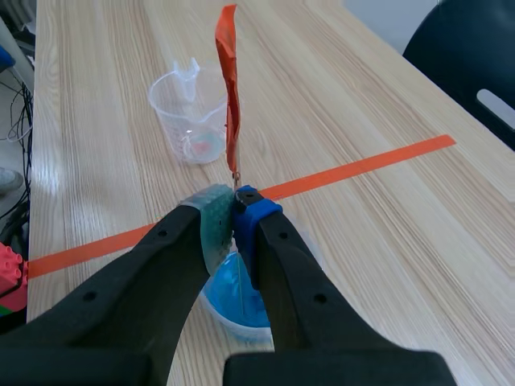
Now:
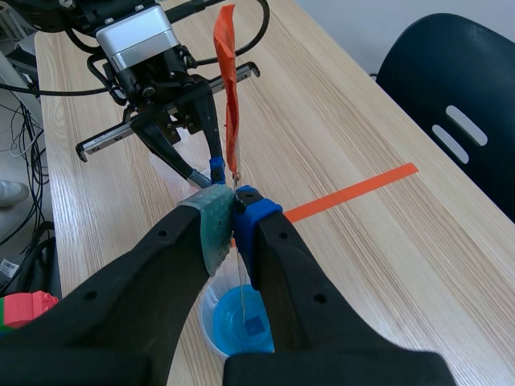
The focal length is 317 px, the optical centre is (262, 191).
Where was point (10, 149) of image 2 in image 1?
[8, 136]
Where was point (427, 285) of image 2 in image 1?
[476, 266]
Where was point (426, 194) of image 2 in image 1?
[466, 167]
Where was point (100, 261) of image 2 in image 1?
[80, 219]
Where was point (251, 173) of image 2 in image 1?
[264, 135]
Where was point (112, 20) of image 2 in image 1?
out of view
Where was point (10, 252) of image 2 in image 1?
out of view
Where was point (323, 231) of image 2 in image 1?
[348, 199]
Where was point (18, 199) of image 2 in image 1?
[10, 186]
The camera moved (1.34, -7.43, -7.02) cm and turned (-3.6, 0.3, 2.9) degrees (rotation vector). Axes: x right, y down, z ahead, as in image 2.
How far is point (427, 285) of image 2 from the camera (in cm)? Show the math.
Same point in image 1: (476, 266)
Lens distortion: small
Corrected for the turn = (476, 266) rotated by (3.6, -0.3, -2.9) degrees = (474, 234)
Parallax in y = 234 − 285 = -51 px
Pixels from centre = 234 − 191 = 43 px
Depth = (focal length × move down − pixels from centre × move ahead) / parallax = (317 × (-7.43) − 43 × (-7.02)) / (-51) = (-2355.31 − (-301.86)) / (-51) = -2053.45 / (-51) = 40.3 cm
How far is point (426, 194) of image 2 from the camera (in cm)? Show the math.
Same point in image 1: (466, 167)
Lens distortion: small
Corrected for the turn = (466, 167) rotated by (3.6, -0.3, -2.9) degrees = (463, 137)
Parallax in y = 137 − 194 = -57 px
Pixels from centre = 137 − 191 = -54 px
Depth = (focal length × move down − pixels from centre × move ahead) / parallax = (317 × (-7.43) − (-54) × (-7.02)) / (-57) = (-2355.31 − 379.08) / (-57) = -2734.39 / (-57) = 48.0 cm
